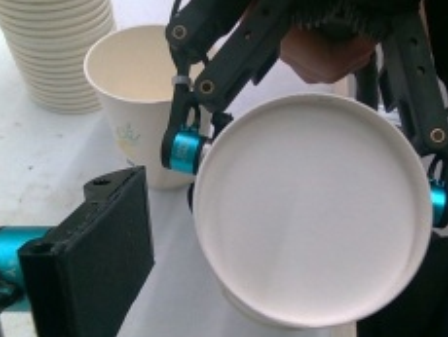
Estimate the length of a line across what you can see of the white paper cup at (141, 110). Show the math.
True size ~ 9.5 cm
Endpoints: (119, 32), (163, 188)
Apparent size = sqrt((163 - 119)**2 + (188 - 32)**2) = 162 px
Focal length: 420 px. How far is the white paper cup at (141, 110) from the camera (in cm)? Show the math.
Depth = focal length * true size / apparent size = 420 * 9.5 / 162 = 24.6 cm
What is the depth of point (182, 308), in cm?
22.6
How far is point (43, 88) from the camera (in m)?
0.29
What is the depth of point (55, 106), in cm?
30.3
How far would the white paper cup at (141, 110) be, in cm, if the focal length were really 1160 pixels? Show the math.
Depth = focal length * true size / apparent size = 1160 * 9.5 / 162 = 68.0 cm
